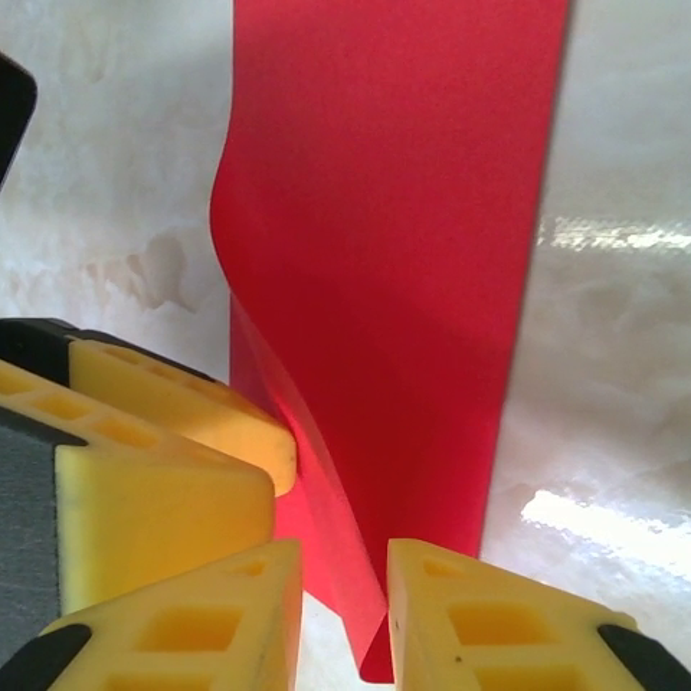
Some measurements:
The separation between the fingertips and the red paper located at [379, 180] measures 3.3 in.
